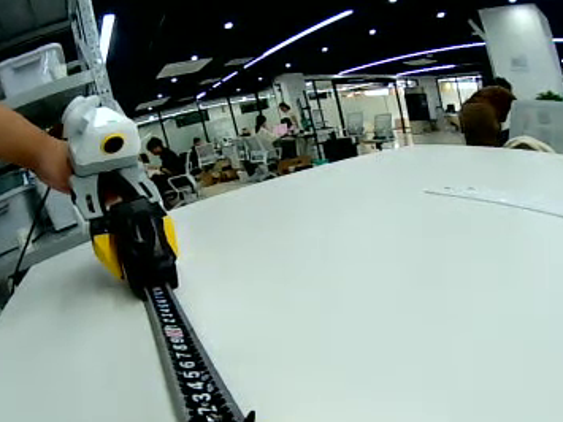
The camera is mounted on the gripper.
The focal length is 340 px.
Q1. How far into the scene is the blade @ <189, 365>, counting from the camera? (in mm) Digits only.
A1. 150

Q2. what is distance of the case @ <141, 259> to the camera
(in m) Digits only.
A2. 0.269

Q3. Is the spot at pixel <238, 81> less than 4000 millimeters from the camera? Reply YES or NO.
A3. NO

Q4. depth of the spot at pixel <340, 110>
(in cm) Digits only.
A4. 590.5

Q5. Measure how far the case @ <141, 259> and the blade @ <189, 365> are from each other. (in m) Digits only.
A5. 0.146

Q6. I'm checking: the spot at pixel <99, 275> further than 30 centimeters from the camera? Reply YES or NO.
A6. YES

